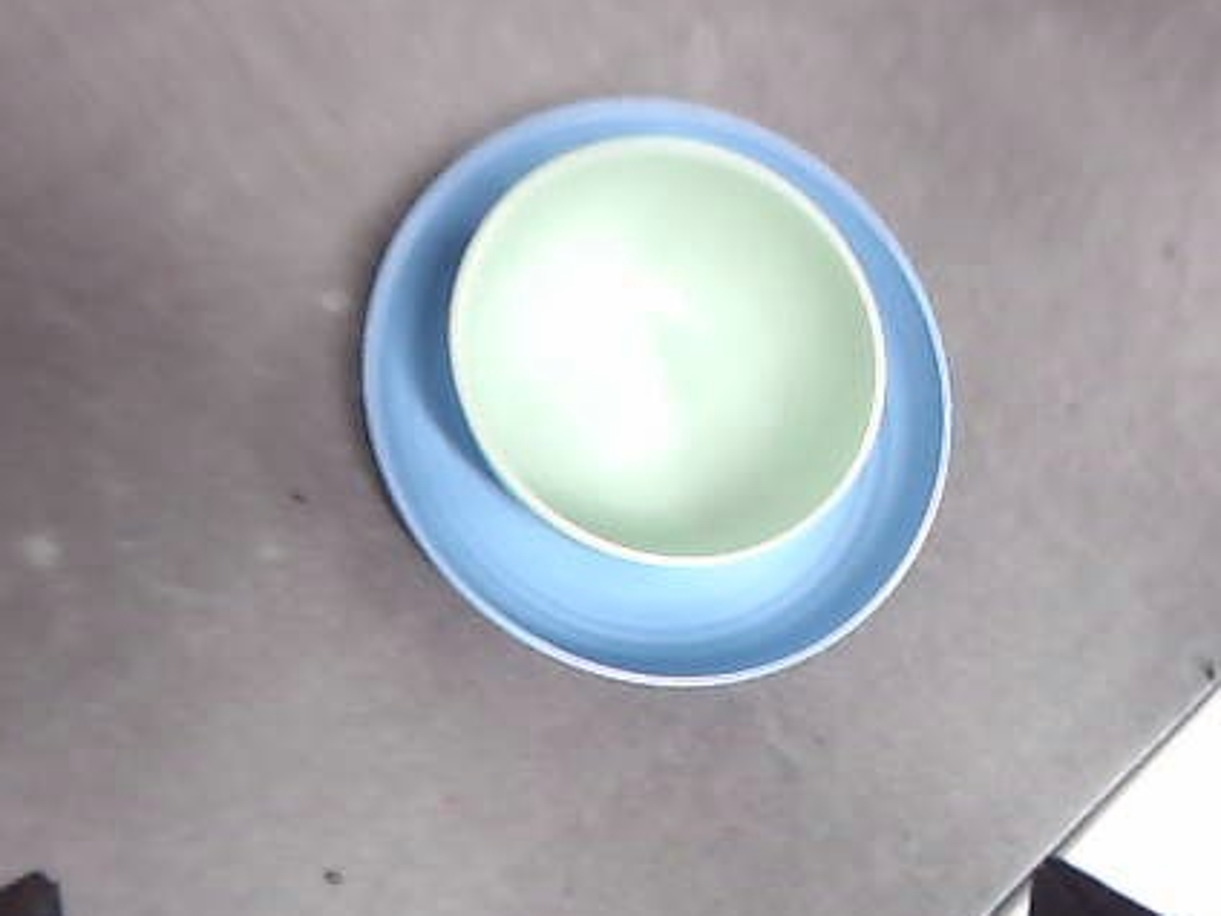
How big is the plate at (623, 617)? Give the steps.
Real span ≈ 20.6 cm
Edges: (656, 99), (656, 684)
Span in pixels = 684 − 99 = 585 px
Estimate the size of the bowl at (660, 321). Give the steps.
Real span ≈ 13.7 cm
Edges: (453, 349), (882, 349)
Span in pixels = 882 − 453 = 429 px
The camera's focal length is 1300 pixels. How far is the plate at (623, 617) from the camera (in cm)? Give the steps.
Distance from the camera = focal length × real span ÷ span in pixels = 1300 × 20.6 ÷ 585 = 45.8 cm
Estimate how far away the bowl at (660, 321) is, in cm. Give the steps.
Distance from the camera = focal length × real span ÷ span in pixels = 1300 × 13.7 ÷ 429 = 41.5 cm
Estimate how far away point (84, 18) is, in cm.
44.9
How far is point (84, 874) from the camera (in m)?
0.393
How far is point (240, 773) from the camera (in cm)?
40.7
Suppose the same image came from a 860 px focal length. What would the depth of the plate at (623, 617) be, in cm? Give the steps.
Distance from the camera = focal length × real span ÷ span in pixels = 860 × 20.6 ÷ 585 = 30.3 cm
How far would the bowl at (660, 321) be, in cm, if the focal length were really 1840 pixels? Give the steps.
Distance from the camera = focal length × real span ÷ span in pixels = 1840 × 13.7 ÷ 429 = 58.8 cm
